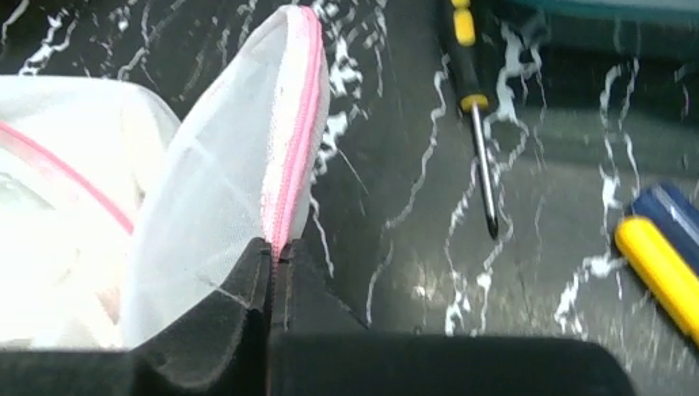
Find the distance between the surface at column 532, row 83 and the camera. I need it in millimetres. 337 millimetres
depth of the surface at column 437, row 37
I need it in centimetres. 35.6 centimetres
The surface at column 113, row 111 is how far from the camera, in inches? 11.0 inches
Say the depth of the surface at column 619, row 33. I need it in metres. 0.321 metres
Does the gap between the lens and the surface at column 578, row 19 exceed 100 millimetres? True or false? True
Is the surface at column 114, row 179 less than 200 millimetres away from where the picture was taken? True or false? False
